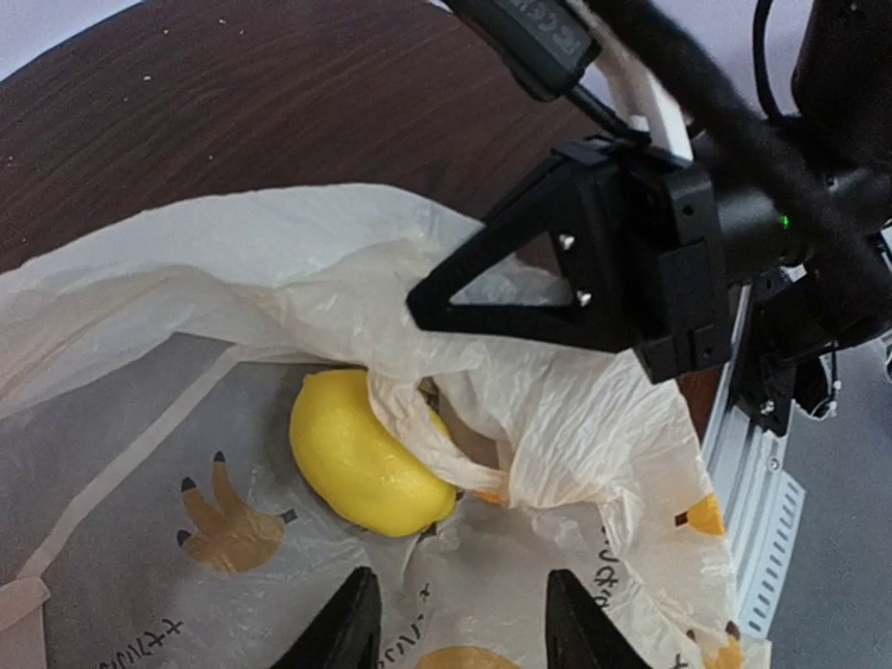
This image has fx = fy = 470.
(1) What about the plastic bag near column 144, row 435, within 10 cm of the jaw tips? Reply YES or NO.
Solution: NO
(2) Is the yellow lemon-like fruit near column 360, row 470 left or right of the gripper, and by how much? In centimeters, please. Roughly is fine. Answer in a sentence.
Solution: The horizontal offset in the image from the tool tip to the yellow lemon-like fruit near column 360, row 470 is 4 cm to the left.
(3) how far till the fingertips are even with the yellow lemon-like fruit near column 360, row 470
In centimeters, please. Roughly is fine. Answer in a sentence.
Solution: Counting only the direction the gripper points, the yellow lemon-like fruit near column 360, row 470 is ahead of the jaw tips by 9 cm.
